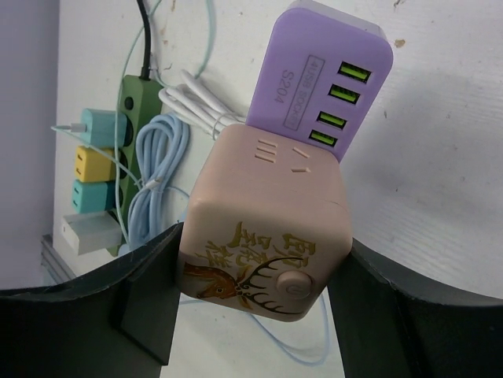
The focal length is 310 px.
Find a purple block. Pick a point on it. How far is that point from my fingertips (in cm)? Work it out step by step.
Where the fingertips would meet: pixel (254, 231), depth ≈ 14.9 cm
Purple block: pixel (322, 79), depth ≈ 12.5 cm
Ahead = object depth - fingertip depth = 12.5 - 14.9 = -2.4 cm
Right of the fingertips ≈ 2.8 cm
Down from the fingertips ≈ -6.4 cm
Straight-line distance = sqrt(ahead^2 + right^2 + down^2) = sqrt((-2.4)^2 + 2.8^2 + (-6.4)^2) = 7.4 cm
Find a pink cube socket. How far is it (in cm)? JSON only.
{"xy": [263, 228], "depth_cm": 10.6}
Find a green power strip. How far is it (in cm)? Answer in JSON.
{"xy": [144, 100], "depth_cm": 35.3}
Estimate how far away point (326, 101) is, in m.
0.13
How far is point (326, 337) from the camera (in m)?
0.27
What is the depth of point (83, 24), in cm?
46.9
